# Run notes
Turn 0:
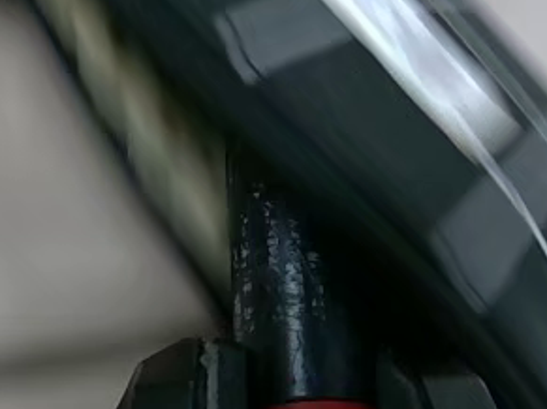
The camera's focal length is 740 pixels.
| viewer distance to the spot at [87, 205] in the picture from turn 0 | 13.7cm |
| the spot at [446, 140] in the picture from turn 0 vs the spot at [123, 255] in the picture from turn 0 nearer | the spot at [446, 140] in the picture from turn 0 |
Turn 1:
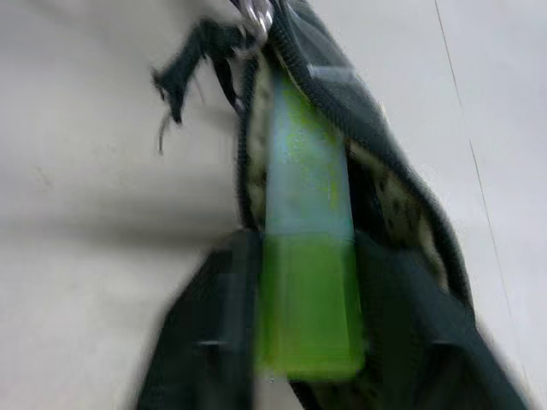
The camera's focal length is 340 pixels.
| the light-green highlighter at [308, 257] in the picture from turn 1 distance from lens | 9.0cm |
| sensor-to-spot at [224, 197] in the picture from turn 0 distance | 10.9cm |
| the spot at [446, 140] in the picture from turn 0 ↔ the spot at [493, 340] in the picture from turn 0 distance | 3.2cm |
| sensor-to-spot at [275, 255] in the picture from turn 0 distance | 9.2cm |
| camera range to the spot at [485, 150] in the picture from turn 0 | 11.3cm |
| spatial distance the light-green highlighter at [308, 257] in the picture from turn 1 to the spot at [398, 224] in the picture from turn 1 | 3.5cm |
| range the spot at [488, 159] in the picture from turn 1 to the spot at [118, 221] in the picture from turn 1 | 28.0cm |
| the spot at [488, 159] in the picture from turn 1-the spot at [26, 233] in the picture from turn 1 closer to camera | the spot at [26, 233] in the picture from turn 1 |
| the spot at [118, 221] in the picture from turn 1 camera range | 13.7cm |
